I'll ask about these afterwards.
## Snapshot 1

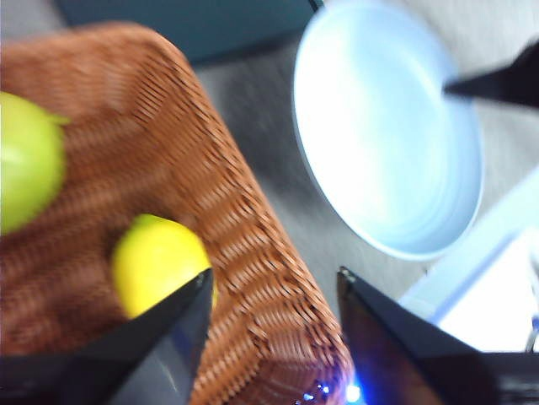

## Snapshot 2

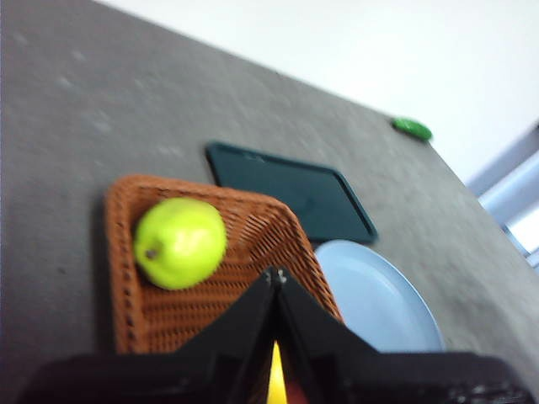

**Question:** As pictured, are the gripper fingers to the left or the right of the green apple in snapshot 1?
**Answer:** right

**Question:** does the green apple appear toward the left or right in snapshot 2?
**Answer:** left

